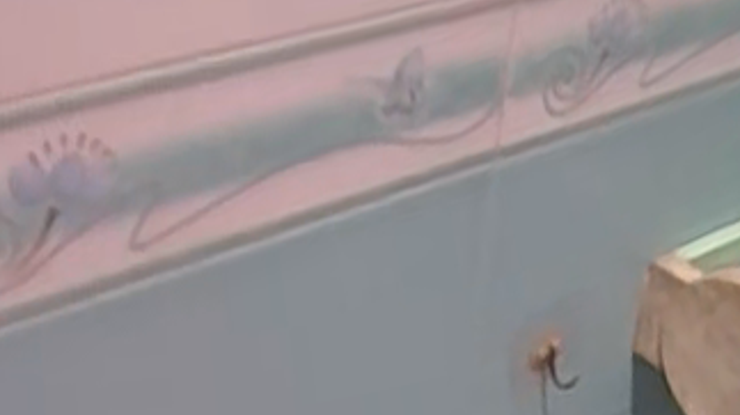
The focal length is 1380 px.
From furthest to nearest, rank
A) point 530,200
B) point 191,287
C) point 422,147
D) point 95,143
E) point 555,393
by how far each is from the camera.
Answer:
1. point 555,393
2. point 530,200
3. point 422,147
4. point 191,287
5. point 95,143

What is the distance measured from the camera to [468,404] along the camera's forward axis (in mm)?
854

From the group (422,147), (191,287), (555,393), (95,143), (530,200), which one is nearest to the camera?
(95,143)

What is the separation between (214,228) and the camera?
63.0 cm

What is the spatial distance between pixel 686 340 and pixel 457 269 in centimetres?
19.7

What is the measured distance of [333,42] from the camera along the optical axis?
2.167 ft

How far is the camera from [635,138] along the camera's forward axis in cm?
83.6

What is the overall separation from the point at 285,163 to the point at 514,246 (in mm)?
216

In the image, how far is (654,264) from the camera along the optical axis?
0.90m

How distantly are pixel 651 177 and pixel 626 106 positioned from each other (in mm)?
72

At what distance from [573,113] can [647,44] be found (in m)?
0.06

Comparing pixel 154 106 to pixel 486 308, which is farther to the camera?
pixel 486 308

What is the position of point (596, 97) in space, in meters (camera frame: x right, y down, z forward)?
(0.131, -0.063, 0.789)

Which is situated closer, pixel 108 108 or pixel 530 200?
pixel 108 108

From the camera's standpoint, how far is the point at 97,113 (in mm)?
564

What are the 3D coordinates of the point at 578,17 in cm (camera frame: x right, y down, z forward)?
(11.4, -10.4, 74.7)

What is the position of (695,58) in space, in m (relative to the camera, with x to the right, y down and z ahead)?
(0.199, -0.091, 0.833)

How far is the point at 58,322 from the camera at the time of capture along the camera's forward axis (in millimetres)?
591

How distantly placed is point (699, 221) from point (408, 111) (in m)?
0.31

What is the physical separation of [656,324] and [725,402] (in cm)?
7.0

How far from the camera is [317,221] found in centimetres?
68.0

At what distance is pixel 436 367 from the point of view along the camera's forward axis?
2.680ft

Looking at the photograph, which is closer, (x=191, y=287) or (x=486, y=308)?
(x=191, y=287)
